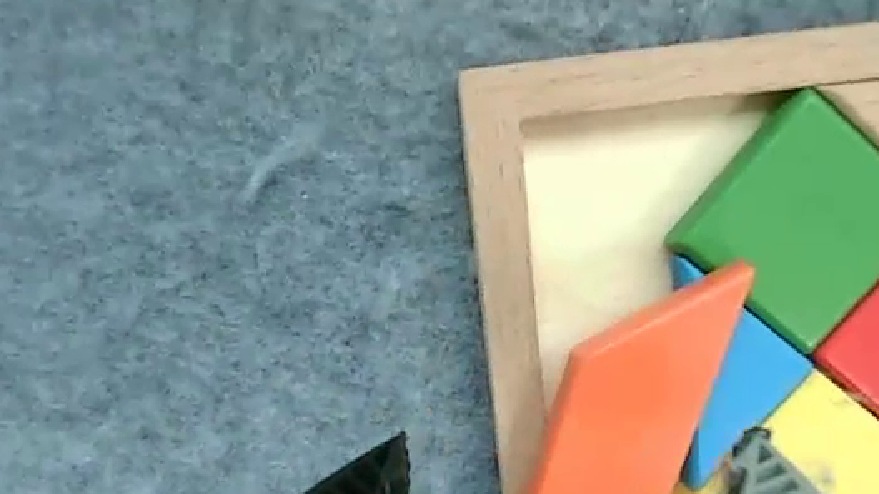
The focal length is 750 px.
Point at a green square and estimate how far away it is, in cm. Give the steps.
Position in the image: (801, 207)
Opposite edges: (734, 159), (871, 288)
Size in pixels = sqrt((871 - 734)**2 + (288 - 159)**2) = 188 px
Actual size ~ 3.5 cm
Depth = focal length * actual size / size in pixels = 750 * 3.5 / 188 = 14.0 cm
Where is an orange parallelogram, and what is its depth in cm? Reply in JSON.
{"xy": [626, 418], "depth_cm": 14.0}
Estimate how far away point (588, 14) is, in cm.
13.6
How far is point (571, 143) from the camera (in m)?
0.139
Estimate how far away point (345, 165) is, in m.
0.141
